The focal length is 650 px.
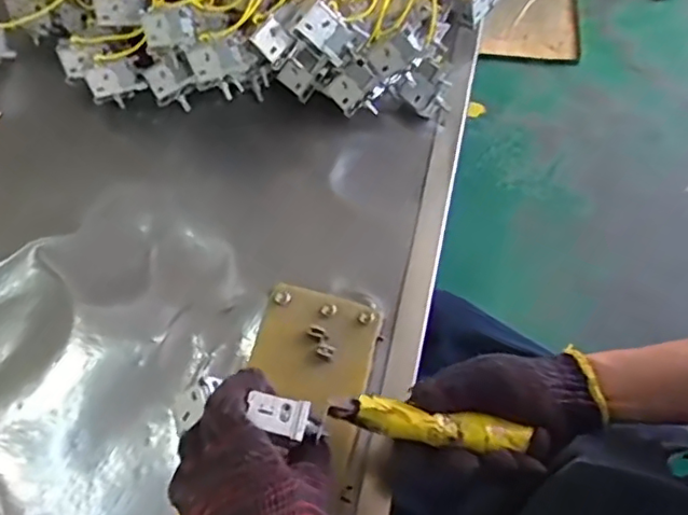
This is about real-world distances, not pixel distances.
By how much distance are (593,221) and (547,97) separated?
0.382m

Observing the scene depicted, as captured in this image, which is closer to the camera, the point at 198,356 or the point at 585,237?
the point at 198,356

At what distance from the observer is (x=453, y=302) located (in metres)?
0.686

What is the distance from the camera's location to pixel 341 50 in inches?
23.64

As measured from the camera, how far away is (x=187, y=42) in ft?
1.909

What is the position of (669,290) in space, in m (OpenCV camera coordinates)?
(0.753, 0.076, 1.498)

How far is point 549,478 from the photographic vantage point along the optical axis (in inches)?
16.12

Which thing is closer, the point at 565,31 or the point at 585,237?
the point at 585,237

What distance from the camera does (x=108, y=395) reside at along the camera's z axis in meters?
0.522

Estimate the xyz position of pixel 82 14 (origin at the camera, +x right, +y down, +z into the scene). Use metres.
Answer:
(-0.269, -0.250, 0.664)

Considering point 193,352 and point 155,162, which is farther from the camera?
point 155,162

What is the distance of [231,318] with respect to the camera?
1.807 ft

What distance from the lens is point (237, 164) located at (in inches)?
26.61

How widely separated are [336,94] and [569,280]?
1.025 metres

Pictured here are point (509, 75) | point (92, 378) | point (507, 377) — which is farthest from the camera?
point (509, 75)

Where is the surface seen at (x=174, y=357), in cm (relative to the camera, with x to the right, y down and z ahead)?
(-14.2, 8.3, 54.0)

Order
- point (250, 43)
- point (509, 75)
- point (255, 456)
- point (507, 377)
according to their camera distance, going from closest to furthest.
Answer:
point (255, 456)
point (507, 377)
point (250, 43)
point (509, 75)

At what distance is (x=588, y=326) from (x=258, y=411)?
1.236m

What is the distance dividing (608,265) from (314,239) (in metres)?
1.069

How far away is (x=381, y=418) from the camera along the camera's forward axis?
1.384 feet

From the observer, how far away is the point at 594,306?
1.481 m

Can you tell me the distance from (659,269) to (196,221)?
1269 millimetres

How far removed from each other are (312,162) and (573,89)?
1.258 metres
